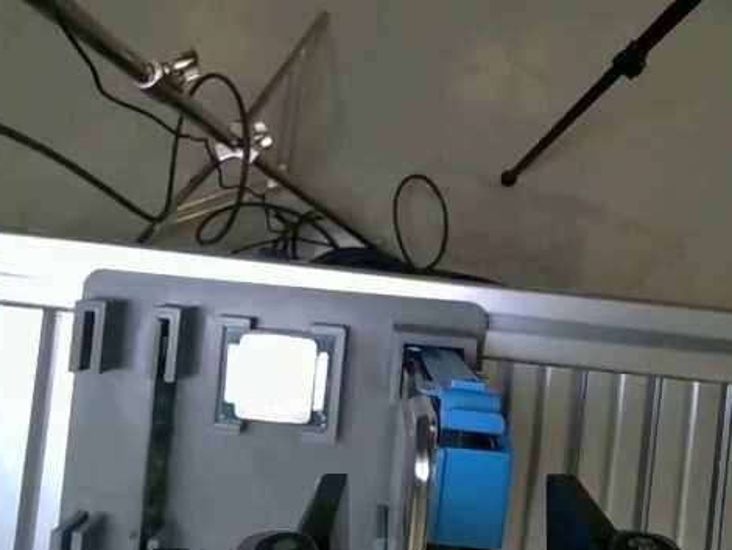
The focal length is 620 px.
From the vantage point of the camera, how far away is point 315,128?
116.4cm

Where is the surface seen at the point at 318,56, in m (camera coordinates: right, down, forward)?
(-0.090, -0.418, 1.167)

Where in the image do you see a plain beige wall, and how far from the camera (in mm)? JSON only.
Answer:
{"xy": [558, 16], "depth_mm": 1154}

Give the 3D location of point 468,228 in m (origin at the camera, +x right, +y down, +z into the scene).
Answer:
(0.194, -0.089, 1.151)

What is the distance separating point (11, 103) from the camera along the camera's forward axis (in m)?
1.184

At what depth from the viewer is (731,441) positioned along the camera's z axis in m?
0.317

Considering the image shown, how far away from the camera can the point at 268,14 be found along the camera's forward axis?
1.172m

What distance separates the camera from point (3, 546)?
1.082 feet

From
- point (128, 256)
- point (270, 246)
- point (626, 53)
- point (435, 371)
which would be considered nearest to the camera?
point (435, 371)

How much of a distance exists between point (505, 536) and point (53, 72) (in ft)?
3.969

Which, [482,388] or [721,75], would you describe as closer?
[482,388]

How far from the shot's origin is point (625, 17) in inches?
45.26

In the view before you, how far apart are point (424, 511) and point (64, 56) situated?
126.9cm

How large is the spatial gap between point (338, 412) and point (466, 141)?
927mm

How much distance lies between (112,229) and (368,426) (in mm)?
989

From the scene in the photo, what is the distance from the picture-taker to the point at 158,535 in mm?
310

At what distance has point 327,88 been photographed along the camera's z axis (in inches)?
45.87
